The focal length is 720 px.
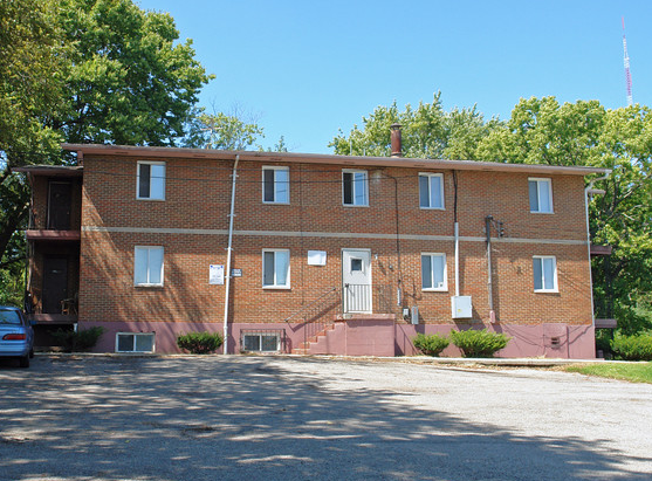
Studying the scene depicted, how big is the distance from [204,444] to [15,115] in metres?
15.2

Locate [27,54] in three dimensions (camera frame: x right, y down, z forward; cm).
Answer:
(-791, -493, 1894)

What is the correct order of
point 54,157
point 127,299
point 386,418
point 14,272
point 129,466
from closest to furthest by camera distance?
point 129,466 < point 386,418 < point 127,299 < point 54,157 < point 14,272

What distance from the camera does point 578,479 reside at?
7061 millimetres

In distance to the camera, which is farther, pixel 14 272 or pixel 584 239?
pixel 14 272

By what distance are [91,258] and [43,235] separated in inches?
76.1

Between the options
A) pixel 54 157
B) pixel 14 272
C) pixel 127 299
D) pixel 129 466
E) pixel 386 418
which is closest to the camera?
pixel 129 466

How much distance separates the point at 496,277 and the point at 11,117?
16836 millimetres

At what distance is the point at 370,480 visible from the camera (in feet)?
22.0

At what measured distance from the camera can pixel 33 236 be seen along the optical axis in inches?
931

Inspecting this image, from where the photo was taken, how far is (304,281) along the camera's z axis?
24.5 metres

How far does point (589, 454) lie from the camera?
829 centimetres

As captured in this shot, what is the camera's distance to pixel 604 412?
11839 millimetres

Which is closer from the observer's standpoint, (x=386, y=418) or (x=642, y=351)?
(x=386, y=418)

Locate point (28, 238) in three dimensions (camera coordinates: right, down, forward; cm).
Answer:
(-994, -8, 2388)

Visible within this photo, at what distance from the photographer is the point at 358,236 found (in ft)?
82.2

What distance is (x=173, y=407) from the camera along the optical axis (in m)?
11.1

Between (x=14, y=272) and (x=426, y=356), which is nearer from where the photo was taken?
(x=426, y=356)

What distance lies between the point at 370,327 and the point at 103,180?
10069 mm

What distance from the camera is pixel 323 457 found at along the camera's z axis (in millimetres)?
7663

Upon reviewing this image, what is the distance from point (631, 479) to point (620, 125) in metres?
30.6

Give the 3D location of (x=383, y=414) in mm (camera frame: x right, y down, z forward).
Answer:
(870, 2648, 10913)

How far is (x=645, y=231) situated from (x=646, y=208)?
1.35 metres
